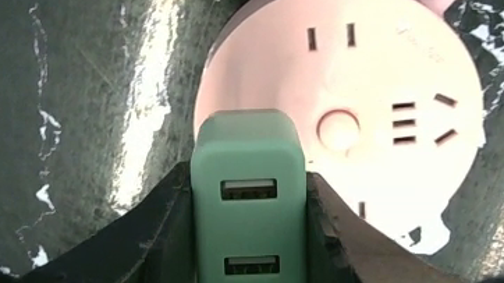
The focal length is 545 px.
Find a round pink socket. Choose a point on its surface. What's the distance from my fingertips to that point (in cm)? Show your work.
Where the fingertips would meet: pixel (254, 182), depth ≈ 14.9 cm
Round pink socket: pixel (350, 122), depth ≈ 18.3 cm
Forward = object depth - fingertip depth = 18.3 - 14.9 = 3.4 cm
Right of the fingertips ≈ 3.2 cm
Down from the fingertips ≈ -1.6 cm
Straight-line distance = √(forward² + right² + down²) = √(3.4² + 3.2² + (-1.6)²) = 4.9 cm
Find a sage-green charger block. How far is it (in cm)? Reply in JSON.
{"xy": [249, 226], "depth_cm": 12.5}
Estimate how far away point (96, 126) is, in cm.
21.8
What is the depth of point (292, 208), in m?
0.125
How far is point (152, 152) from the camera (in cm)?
22.2
